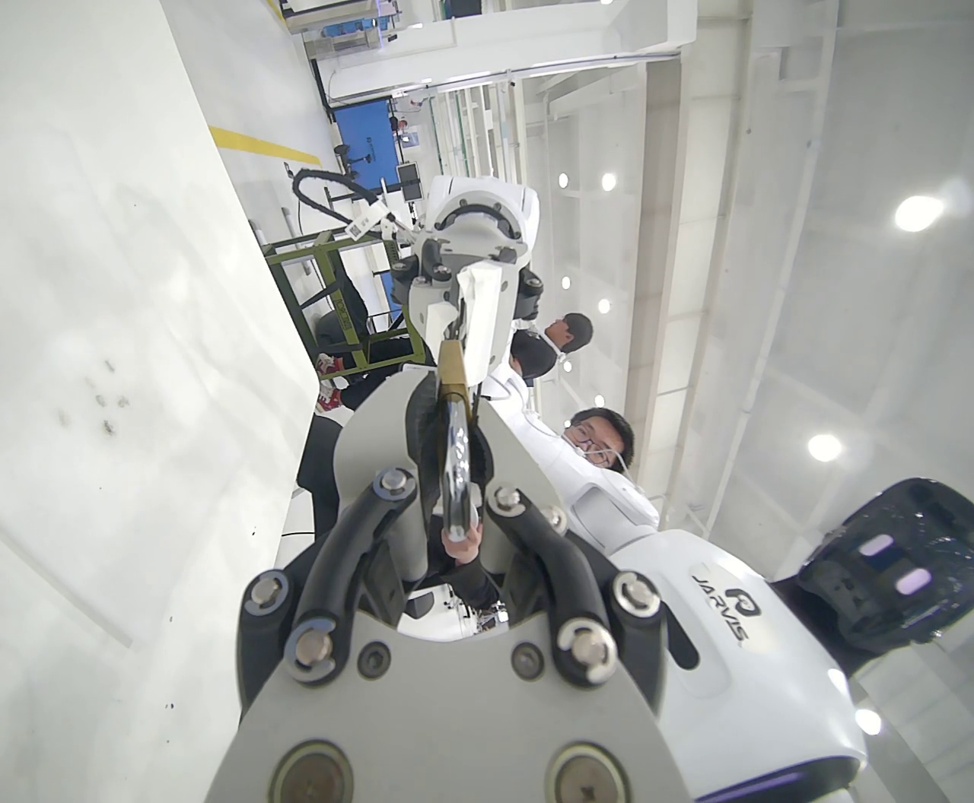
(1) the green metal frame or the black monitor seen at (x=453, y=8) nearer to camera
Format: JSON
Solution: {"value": "green metal frame"}
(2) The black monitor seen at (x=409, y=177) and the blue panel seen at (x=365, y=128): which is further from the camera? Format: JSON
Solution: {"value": "blue panel"}
